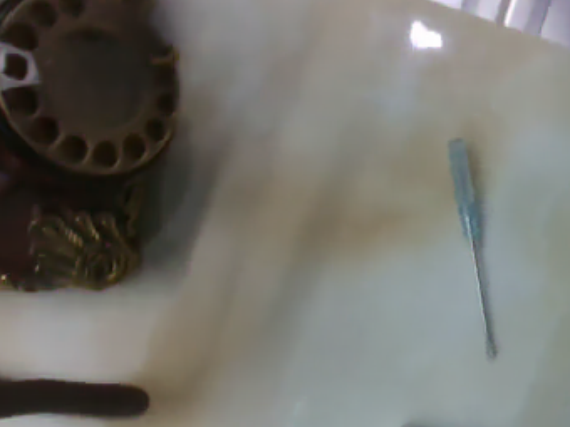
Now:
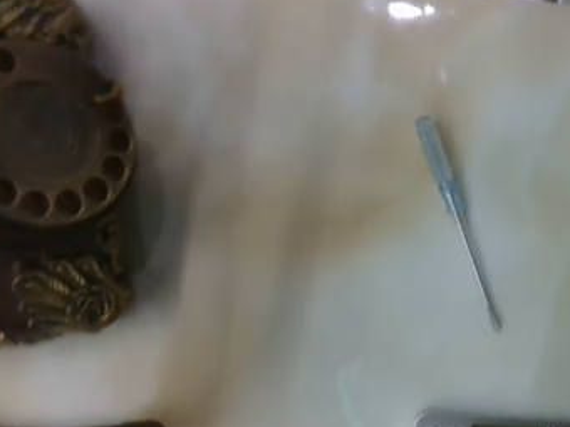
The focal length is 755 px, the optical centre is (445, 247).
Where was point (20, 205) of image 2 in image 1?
[60, 147]
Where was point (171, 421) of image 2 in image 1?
[155, 392]
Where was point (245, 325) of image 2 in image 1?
[245, 310]
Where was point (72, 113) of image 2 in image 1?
[128, 69]
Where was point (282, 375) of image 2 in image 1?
[272, 366]
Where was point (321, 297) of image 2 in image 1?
[325, 295]
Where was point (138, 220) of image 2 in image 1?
[160, 187]
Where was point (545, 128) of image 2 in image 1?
out of view
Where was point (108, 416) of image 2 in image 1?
[91, 375]
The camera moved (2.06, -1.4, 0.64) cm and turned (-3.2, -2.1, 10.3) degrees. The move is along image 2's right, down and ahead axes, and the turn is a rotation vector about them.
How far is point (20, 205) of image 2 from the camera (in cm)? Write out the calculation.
Same point in image 1: (60, 147)
Lens distortion: small
With the camera's turn undone = (60, 147) rotated by (3.2, 2.1, -10.3) degrees = (77, 174)
Disparity in x = 77 − 20 = 57 px
Pixels from centre = 77 − 445 = -368 px
Depth = (focal length × move right − pixels from centre × move ahead) ÷ disparity = (755 × 2.06 − (-368) × 0.64) ÷ 57 = (1555.3 − (-235.52)) ÷ 57 = 1790.82 ÷ 57 = 31.4 cm
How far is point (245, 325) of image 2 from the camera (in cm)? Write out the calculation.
Same point in image 1: (245, 310)
Lens distortion: small
With the camera's turn undone = (245, 310) rotated by (3.2, 2.1, -10.3) degrees = (285, 299)
Disparity in x = 285 − 245 = 40 px
Pixels from centre = 285 − 445 = -160 px
Depth = (focal length × move right − pixels from centre × move ahead) ÷ disparity = (755 × 2.06 − (-160) × 0.64) ÷ 40 = (1555.3 − (-102.4)) ÷ 40 = 1657.7 ÷ 40 = 41.4 cm
